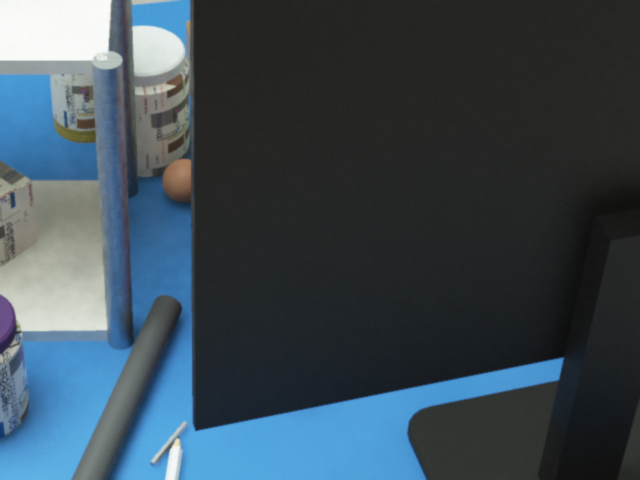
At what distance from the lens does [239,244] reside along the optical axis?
986mm

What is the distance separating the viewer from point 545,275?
1.092 meters

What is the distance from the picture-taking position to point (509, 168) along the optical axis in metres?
1.012

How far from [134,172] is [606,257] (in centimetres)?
54.4

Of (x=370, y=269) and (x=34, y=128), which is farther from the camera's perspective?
(x=34, y=128)

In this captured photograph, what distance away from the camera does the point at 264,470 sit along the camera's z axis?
4.100 ft

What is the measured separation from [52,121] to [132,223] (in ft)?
0.553

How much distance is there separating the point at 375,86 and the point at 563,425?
364 millimetres

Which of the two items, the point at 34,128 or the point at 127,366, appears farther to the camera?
the point at 34,128

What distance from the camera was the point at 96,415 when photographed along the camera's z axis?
128.3 centimetres

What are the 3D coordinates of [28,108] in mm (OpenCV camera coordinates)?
(-285, -128, 1568)

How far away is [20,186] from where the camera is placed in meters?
1.353

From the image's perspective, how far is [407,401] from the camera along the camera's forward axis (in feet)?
4.299

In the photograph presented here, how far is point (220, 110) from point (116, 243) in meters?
0.367

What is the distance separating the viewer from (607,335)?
1.113 meters

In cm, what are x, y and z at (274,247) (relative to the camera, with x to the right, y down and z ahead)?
(-2.8, 0.5, 99.7)

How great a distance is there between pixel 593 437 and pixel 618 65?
1.080ft

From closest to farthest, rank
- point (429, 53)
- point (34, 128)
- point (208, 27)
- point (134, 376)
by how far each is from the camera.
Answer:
point (208, 27), point (429, 53), point (134, 376), point (34, 128)

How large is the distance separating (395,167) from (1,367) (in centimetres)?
38.9

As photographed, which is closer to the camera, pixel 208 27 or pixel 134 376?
pixel 208 27

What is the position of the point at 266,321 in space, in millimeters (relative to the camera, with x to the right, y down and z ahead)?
(-35, 53, 1039)

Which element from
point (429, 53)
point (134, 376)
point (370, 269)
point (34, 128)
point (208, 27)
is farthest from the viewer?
point (34, 128)

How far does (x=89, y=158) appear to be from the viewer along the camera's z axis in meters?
1.517
